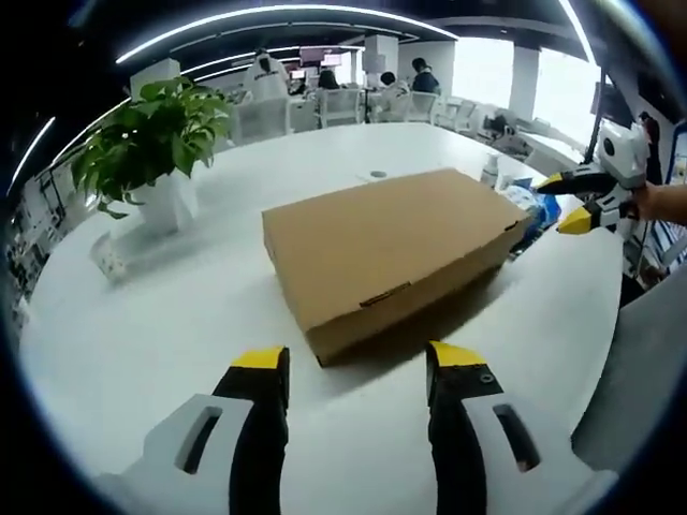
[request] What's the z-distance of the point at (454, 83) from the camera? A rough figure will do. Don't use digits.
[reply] Three hundred ninety-seven centimetres
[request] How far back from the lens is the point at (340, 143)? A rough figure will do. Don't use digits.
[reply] Seventy-three centimetres
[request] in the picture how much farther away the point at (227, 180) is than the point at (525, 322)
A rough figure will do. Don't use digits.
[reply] Thirty-two centimetres
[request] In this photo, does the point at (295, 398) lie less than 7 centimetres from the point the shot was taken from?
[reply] Nope
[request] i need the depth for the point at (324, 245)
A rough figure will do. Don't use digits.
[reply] Nineteen centimetres
